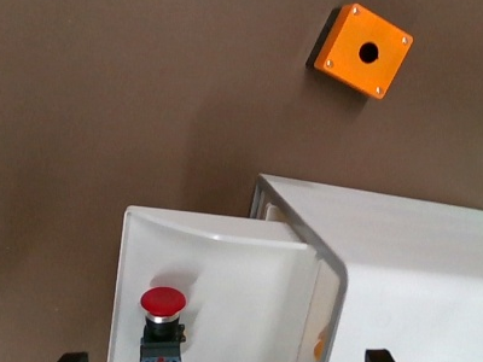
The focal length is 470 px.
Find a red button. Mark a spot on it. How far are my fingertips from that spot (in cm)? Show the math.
Where the fingertips would meet: pixel (228, 358), depth ≈ 16.4 cm
Red button: pixel (163, 302), depth ≈ 40.1 cm
Ahead = object depth − fingertip depth = 40.1 − 16.4 = 23.7 cm
Right of the fingertips ≈ -7.1 cm
Down from the fingertips ≈ 3.8 cm
Total distance = √(ahead² + right² + down²) = √(23.7² + (-7.1)² + 3.8²) = 25.0 cm
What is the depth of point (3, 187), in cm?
51.7
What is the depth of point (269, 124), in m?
0.56
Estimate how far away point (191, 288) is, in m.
0.42
